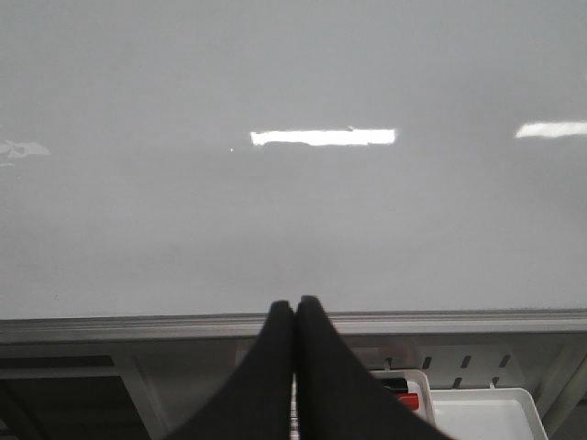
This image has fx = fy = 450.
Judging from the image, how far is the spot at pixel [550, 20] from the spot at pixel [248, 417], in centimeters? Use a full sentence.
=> The real-world distance between the spot at pixel [550, 20] and the spot at pixel [248, 417] is approximately 35.9 cm.
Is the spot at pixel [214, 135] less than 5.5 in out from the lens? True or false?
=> False
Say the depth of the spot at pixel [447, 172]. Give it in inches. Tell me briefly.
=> The depth of the spot at pixel [447, 172] is 13.4 in.
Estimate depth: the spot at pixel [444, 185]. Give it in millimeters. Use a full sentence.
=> The spot at pixel [444, 185] is at a depth of 343 mm.
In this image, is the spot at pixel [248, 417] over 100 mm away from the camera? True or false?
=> False
